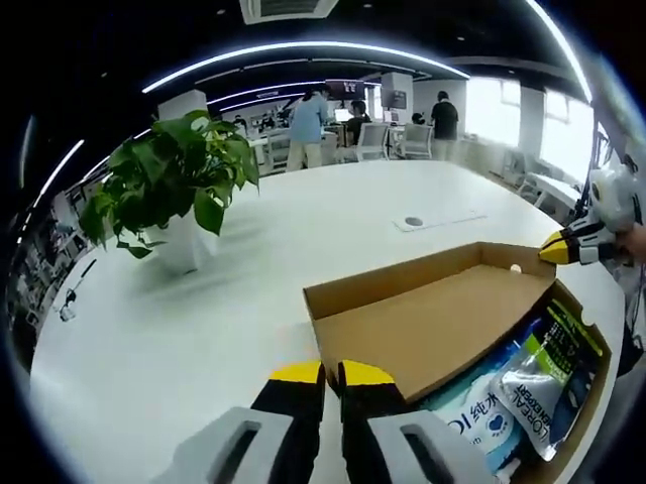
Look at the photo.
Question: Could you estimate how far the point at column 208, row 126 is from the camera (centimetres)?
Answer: I'd estimate 28.6 centimetres.

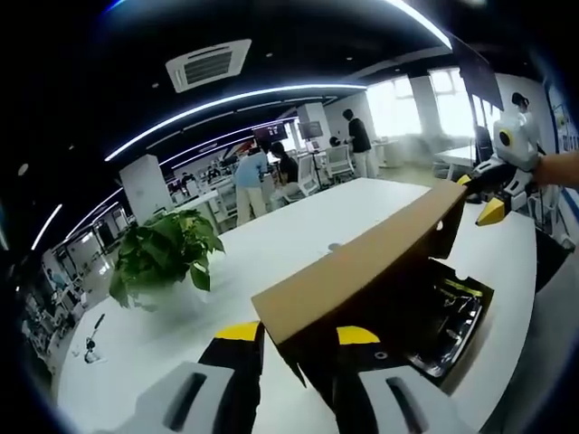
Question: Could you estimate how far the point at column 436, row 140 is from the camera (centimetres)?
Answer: I'd estimate 310.3 centimetres.

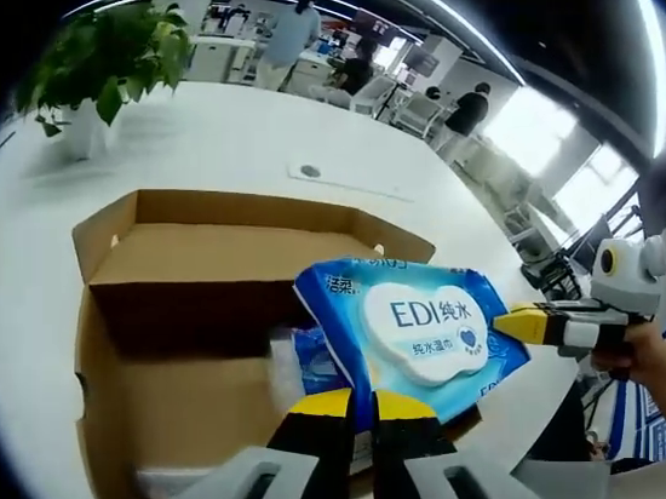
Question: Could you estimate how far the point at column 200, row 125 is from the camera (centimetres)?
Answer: I'd estimate 47.1 centimetres.

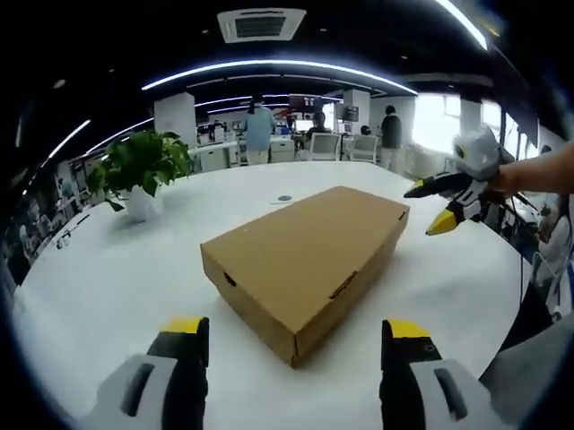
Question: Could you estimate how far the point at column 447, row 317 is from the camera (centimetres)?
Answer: I'd estimate 19.4 centimetres.

